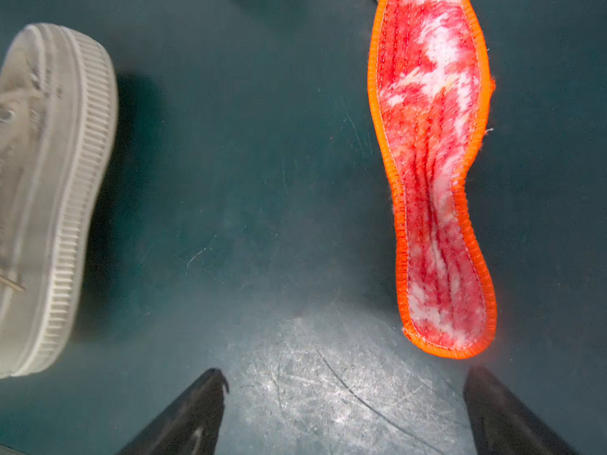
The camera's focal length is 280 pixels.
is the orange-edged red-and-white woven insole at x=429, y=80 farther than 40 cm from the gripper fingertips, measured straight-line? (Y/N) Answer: N
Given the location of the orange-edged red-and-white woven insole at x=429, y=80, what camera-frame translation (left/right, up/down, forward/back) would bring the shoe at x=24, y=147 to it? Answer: right by 29.4 cm, up by 3.4 cm, back by 2.4 cm
